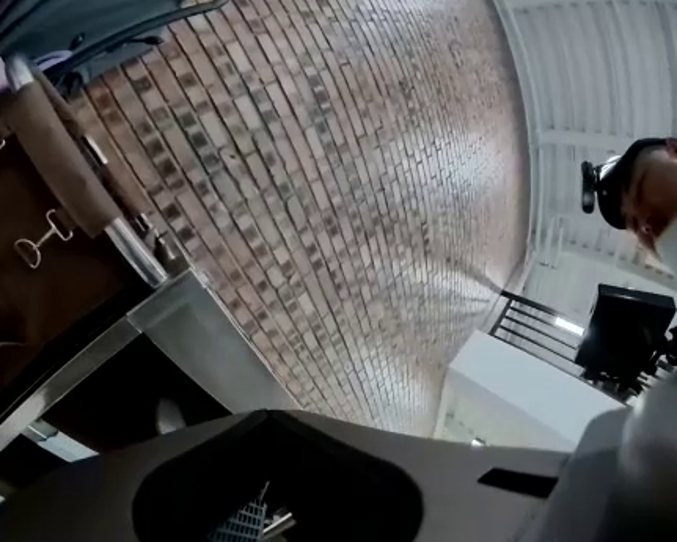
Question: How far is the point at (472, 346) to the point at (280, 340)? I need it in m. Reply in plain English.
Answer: The vector from the point at (472, 346) to the point at (280, 340) has a length of 2.49 m.

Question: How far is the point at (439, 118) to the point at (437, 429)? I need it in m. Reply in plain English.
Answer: The vector from the point at (439, 118) to the point at (437, 429) has a length of 4.29 m.

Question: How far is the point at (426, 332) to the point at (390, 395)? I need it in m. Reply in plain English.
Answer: The vector from the point at (426, 332) to the point at (390, 395) has a length of 0.57 m.

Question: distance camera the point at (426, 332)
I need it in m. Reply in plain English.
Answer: In camera coordinates, the point at (426, 332) has a depth of 1.82 m.

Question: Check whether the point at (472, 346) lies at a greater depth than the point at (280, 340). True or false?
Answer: true

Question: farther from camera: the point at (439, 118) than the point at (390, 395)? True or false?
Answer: false

